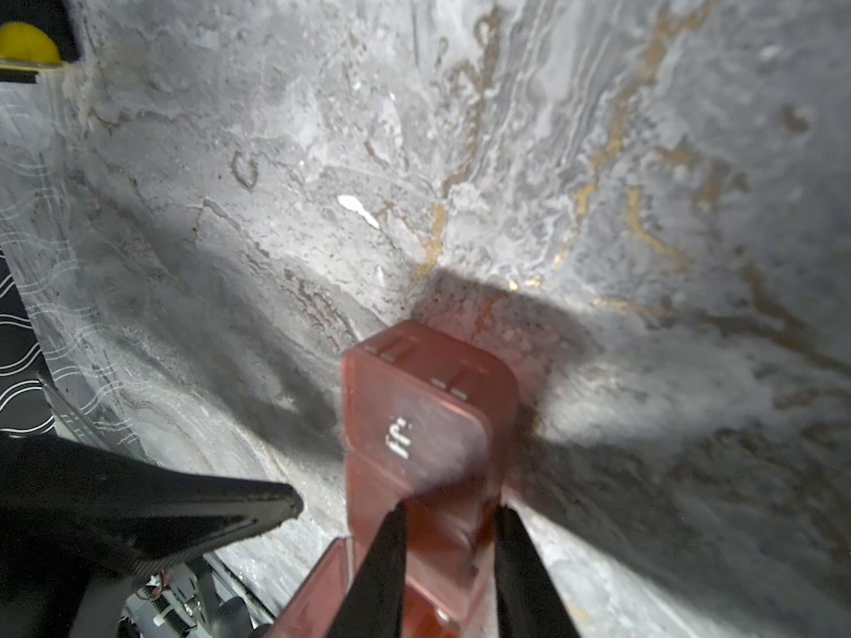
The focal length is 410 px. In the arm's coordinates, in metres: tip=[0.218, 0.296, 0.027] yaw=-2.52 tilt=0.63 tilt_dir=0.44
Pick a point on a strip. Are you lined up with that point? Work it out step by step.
Strip: at (426, 427)
Where the gripper would land, going straight down: (448, 533)
Gap right in the picture ≈ -0.002 m
Gap up in the picture ≈ 0.030 m
Picture right, in the arm's axes = (cos(yaw), sin(yaw)) = (cos(-2.52), sin(-2.52)) = (-0.813, -0.582)
Picture up, in the arm's axes = (-sin(yaw), cos(yaw)) = (0.582, -0.813)
Move = gap right · picture right + gap up · picture up = -0.002 · (-0.813, -0.582) + 0.030 · (0.582, -0.813) = (0.019, -0.023) m
New position = tip + move = (0.218, 0.296) + (0.019, -0.023) = (0.237, 0.273) m
Length of the move = √(0.019² + (-0.023)²) = 0.030 m
Lined up (within 0.02 m)? 0.030 ≥ 0.02, so no
